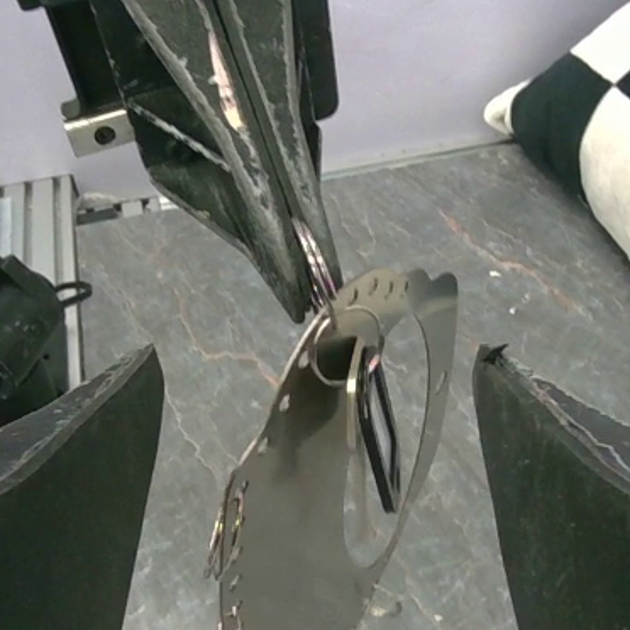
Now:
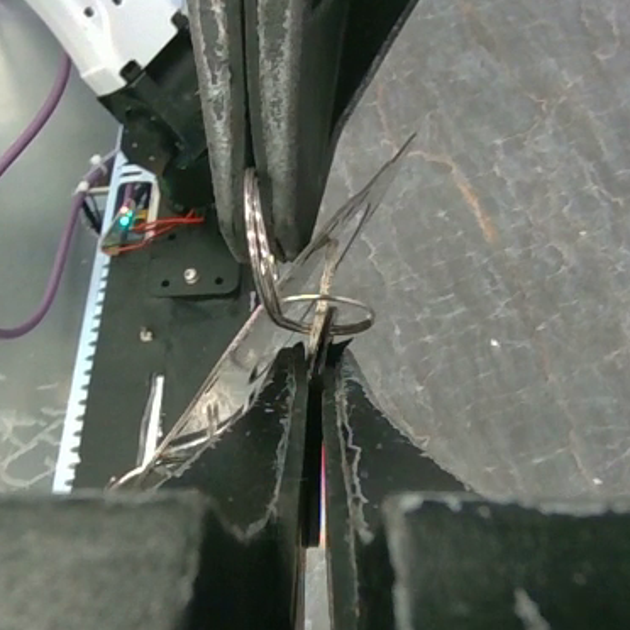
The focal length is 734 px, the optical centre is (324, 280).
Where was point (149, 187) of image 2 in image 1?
out of view
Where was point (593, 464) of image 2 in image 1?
[431, 603]
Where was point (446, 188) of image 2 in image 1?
[254, 381]
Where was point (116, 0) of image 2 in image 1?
out of view
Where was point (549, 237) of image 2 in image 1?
hidden
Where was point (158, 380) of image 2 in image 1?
out of view
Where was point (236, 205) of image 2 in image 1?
moved
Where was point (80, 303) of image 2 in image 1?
out of view
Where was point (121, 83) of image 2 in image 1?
out of view
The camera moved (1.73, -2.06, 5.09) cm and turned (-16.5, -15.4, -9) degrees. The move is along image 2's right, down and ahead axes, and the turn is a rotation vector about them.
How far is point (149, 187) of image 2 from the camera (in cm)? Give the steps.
In image 1: out of view, so can't triangulate
Depth ≈ 58.5 cm
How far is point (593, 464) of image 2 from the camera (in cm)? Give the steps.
In image 1: (431, 603)
Lens distortion: small
With the camera's turn undone = (431, 603) rotated by (16.5, 15.4, 9) degrees = (591, 414)
Disparity in y = 414 − 464 = -50 px
Pixels from centre = 414 − 280 = 134 px
Depth = (focal length × move down − pixels from centre × move ahead) ÷ disparity = (734 × (-2.06) − 134 × 5.09) ÷ (-50) = (-1512.04 − 682.06) ÷ (-50) = -2194.1 ÷ (-50) = 43.9 cm
